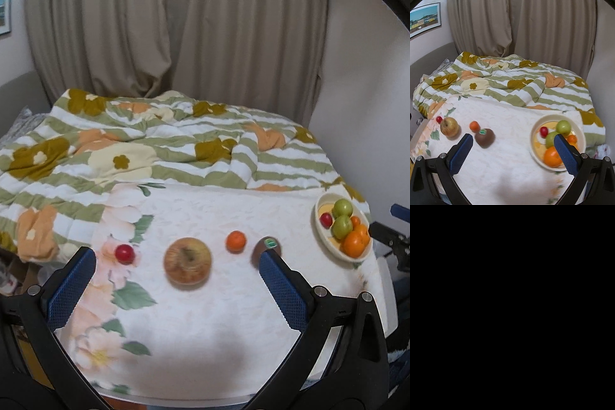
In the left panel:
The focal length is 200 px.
The straight-line distance between the apple at pixel (187, 260) and the flowered tablecloth at pixel (205, 304) is 3 inches.
From the image, the width of the apple at pixel (187, 260) is estimated at 3 inches.
The apple at pixel (187, 260) is at a depth of 10 inches.
